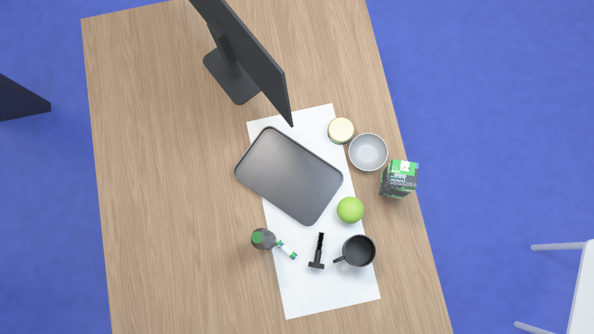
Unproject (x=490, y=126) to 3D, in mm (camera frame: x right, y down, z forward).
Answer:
(1025, -215, 2238)

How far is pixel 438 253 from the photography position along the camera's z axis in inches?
83.23

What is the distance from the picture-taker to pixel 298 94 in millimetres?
1400

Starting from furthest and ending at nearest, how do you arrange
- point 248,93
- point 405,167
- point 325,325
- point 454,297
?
point 454,297, point 248,93, point 325,325, point 405,167

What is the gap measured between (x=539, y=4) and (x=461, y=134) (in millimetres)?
894

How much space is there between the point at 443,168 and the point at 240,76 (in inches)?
50.23

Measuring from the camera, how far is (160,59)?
1447mm

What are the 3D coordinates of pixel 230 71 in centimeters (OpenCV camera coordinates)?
(-22.1, -31.7, 140.3)

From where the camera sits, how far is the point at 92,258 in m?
2.184

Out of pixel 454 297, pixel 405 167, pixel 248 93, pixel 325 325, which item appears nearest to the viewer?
pixel 405 167

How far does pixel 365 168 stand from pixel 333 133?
14.9 centimetres

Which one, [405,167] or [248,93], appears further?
[248,93]

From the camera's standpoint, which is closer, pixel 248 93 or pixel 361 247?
pixel 361 247

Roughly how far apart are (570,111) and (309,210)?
1.736 m

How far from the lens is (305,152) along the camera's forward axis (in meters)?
1.353

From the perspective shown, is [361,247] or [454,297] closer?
[361,247]

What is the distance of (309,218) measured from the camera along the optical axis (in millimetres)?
1308

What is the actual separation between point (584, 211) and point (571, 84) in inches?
26.83

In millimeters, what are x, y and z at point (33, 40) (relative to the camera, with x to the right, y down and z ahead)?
(-1531, -734, 2461)

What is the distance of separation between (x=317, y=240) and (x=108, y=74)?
35.44 inches

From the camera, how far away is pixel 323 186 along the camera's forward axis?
1327 millimetres

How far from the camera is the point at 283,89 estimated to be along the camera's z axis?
0.972 meters

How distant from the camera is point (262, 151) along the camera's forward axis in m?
1.359
